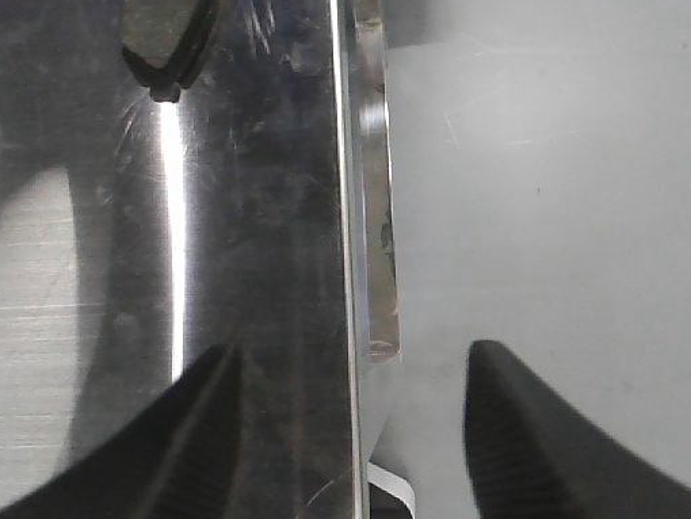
Find the real distance, not the image one, between the surface at x=664, y=10 and the surface at x=671, y=189. Measure in centimeters. 26.3 cm
Which object lies further away from the lens, the surface at x=152, y=68 or the surface at x=664, y=10? The surface at x=664, y=10
depth from camera for the surface at x=671, y=189
Measure in centimeters. 89.9 cm
How long would a straight line from the surface at x=480, y=359 to the surface at x=152, y=68 be (centimeters)? 19.2 cm
Check which of the surface at x=480, y=359 and the surface at x=352, y=217 is farther from the camera. The surface at x=352, y=217
Compute the depth of the surface at x=309, y=248 in camera coordinates. Measure in centimeters. 26.2 cm
How far does the camera sit from the surface at x=275, y=156 (centimeters)? 26.4 cm
What's the as-the-crow-flies distance from the surface at x=309, y=248 to the surface at x=352, y=217 (centimeters)? 2.1 cm
